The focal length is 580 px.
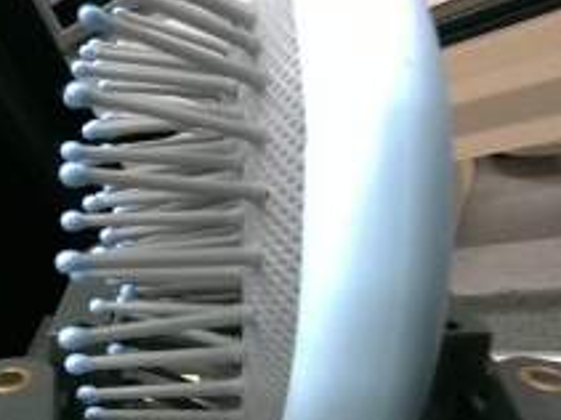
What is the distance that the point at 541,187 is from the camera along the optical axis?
5.804ft

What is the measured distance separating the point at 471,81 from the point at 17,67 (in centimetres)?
104.7

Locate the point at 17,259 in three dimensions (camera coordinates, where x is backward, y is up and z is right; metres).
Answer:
(-1.437, -0.128, -0.695)

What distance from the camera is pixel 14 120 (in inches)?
53.44

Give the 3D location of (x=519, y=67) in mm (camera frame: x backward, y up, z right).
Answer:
(-1235, 276, 460)

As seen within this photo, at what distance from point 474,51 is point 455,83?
0.247ft

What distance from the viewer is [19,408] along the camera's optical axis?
2.55 inches

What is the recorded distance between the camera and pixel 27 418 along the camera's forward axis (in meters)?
0.063

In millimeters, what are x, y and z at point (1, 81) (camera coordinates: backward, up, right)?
(-1324, 313, -671)

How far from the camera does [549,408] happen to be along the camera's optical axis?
0.073 meters

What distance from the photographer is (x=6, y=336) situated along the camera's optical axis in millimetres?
1395

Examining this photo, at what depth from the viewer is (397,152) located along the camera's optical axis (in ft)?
0.196

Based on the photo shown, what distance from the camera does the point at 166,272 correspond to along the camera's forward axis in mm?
80

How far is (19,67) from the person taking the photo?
1.381 metres
